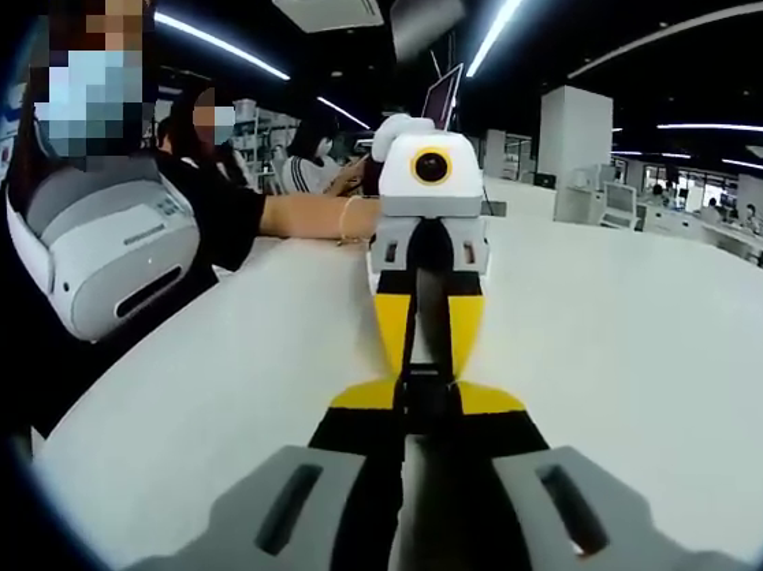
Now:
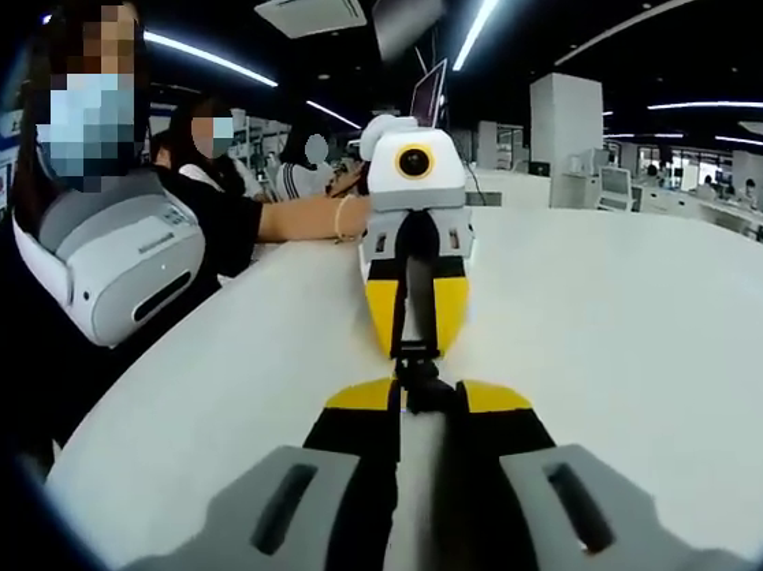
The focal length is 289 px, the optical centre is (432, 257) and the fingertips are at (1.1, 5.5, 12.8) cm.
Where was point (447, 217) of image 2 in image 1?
[462, 228]
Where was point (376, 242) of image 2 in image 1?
[386, 250]
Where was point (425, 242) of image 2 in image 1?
[438, 253]
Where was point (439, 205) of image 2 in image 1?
[454, 214]
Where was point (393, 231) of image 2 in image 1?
[404, 240]
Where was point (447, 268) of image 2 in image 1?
[463, 284]
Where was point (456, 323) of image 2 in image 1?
[469, 343]
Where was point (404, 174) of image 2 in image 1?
[419, 178]
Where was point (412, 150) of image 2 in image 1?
[429, 154]
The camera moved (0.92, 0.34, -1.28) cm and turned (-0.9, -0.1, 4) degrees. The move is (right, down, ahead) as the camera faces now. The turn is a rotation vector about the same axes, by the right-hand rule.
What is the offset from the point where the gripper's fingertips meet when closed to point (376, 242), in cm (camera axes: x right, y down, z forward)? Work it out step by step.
Match in image 1: (386, 250)
Lens distortion: small
Without the rotation = (386, 250) rotated by (0.9, 0.1, -4) degrees = (386, 249)
Disparity in x = 386 - 376 = 10 px
Pixels from centre = 386 - 432 = -46 px
Depth = (focal length * move right - pixels from centre * move ahead) / disparity = (289 * 0.92 - (-46) * (-1.28)) / 10 = (265.88 - 58.88) / 10 = 207 / 10 = 20.7 cm
Right of the camera = (x - centre x) * depth / focal length = (376 - 432) * 20.7 / 289 = -4.0 cm
Down from the camera = (y - centre y) * depth / focal length = (242 - 257) * 20.7 / 289 = -1.1 cm
Offset = (right, down, depth) - fingertips = (-4.0, -1.1, 20.7) - (1.1, 5.5, 12.8) = (-5.1, -6.6, 7.9) cm
If I closed now, would that point be between the fingertips? no
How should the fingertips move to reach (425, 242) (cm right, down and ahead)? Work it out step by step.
Match in image 1: (438, 253)
Lens distortion: small
Without the rotation = (438, 253) rotated by (0.9, 0.1, -4) degrees = (438, 248)
Disparity in x = 438 - 425 = 13 px
Pixels from centre = 438 - 432 = 6 px
Depth = (focal length * move right - pixels from centre * move ahead) / disparity = (289 * 0.92 - 6 * (-1.28)) / 13 = (265.88 - (-7.68)) / 13 = 273.56 / 13 = 21.0 cm
Right of the camera = (x - centre x) * depth / focal length = (425 - 432) * 21.0 / 289 = -0.5 cm
Down from the camera = (y - centre y) * depth / focal length = (242 - 257) * 21.0 / 289 = -1.1 cm
Offset = (right, down, depth) - fingertips = (-0.5, -1.1, 21.0) - (1.1, 5.5, 12.8) = (-1.6, -6.6, 8.2) cm
If I closed now, would that point be between the fingertips? no
